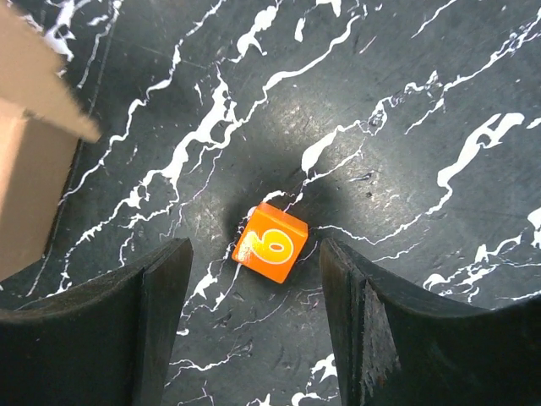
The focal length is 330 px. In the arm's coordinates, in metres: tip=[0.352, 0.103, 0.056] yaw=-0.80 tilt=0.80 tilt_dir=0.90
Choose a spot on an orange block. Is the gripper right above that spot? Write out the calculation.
Orange block: pixel (273, 238)
Spot straight below the gripper: (256, 238)
Offset right in the picture ≈ 0.008 m
Offset up in the picture ≈ 0.000 m
Picture right, in the arm's axes = (cos(yaw), sin(yaw)) = (cos(-0.80), sin(-0.80)) = (0.697, -0.717)
Picture up, in the arm's axes = (-sin(yaw), cos(yaw)) = (0.717, 0.697)
Move = offset right × picture right + offset up × picture up = 0.008 × (0.697, -0.717) + 0.000 × (0.717, 0.697) = (0.006, -0.006) m
Target = tip + move = (0.352, 0.103) + (0.006, -0.006) = (0.358, 0.097) m
Length of the move = √(0.006² + (-0.006)²) = 0.008 m
Lined up (within 0.02 m)? 0.008 < 0.02, so yes
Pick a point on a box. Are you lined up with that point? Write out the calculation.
Box: pixel (47, 152)
Spot straight below the gripper: (256, 238)
Offset right in the picture ≈ -0.112 m
Offset up in the picture ≈ 0.042 m
Picture right, in the arm's axes = (cos(yaw), sin(yaw)) = (cos(-0.80), sin(-0.80)) = (0.697, -0.717)
Picture up, in the arm's axes = (-sin(yaw), cos(yaw)) = (0.717, 0.697)
Move = offset right × picture right + offset up × picture up = -0.112 × (0.697, -0.717) + 0.042 × (0.717, 0.697) = (-0.048, 0.110) m
Target = tip + move = (0.352, 0.103) + (-0.048, 0.110) = (0.304, 0.213) m
Length of the move = √((-0.048)² + 0.110²) = 0.120 m
Lined up (within 0.02 m)? 0.120 ≥ 0.02, so no
